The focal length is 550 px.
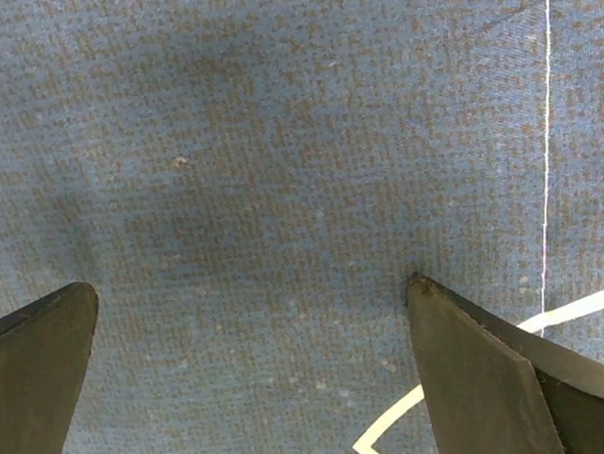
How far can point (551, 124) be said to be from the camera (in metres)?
0.13

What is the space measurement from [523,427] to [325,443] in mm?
111

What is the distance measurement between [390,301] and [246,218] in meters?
0.05

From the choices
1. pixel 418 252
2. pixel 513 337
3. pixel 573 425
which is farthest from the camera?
pixel 418 252

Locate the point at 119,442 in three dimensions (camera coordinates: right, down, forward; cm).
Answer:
(-6.6, 7.7, 19.1)

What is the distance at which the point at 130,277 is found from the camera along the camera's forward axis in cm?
16.0

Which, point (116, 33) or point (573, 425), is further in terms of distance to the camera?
point (116, 33)

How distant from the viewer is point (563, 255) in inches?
5.84

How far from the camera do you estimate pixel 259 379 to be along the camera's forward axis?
0.17 metres

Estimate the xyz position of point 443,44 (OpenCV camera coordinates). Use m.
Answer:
(0.033, -0.042, 0.127)

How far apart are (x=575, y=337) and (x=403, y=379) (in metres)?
0.05

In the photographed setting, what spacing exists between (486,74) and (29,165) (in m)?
0.12

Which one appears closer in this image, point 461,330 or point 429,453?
point 461,330

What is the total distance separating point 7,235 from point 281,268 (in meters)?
0.08

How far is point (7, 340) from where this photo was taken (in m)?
0.10

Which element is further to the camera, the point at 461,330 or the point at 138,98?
the point at 138,98

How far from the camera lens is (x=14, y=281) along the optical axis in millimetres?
164

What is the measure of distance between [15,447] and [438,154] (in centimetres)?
11.4

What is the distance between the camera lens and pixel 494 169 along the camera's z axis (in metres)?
0.14

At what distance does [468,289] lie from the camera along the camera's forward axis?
0.15 metres

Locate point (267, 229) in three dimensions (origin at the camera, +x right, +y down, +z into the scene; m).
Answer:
(-0.010, 0.001, 0.150)

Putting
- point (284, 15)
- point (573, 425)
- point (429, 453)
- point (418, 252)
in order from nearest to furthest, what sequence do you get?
point (573, 425) → point (284, 15) → point (418, 252) → point (429, 453)

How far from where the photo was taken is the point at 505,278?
15.2 centimetres
